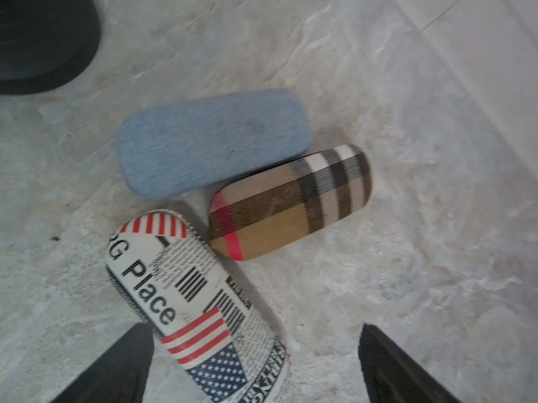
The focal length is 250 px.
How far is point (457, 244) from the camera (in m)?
0.305
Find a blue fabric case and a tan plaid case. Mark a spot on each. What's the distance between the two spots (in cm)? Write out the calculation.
Blue fabric case: at (215, 143), depth ≈ 19.0 cm
Tan plaid case: at (290, 203), depth ≈ 20.0 cm
Gap in the image plane ≈ 7.1 cm
Depth gap = 20.0 - 19.0 = 1.0 cm
Distance = sqrt(gap in the image plane^2 + depth gap^2) = sqrt(7.1^2 + 1.0^2) = 7.2 cm
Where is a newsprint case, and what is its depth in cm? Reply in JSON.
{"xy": [196, 302], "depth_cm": 16.6}
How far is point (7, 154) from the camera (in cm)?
17.3
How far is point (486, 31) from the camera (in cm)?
34.0
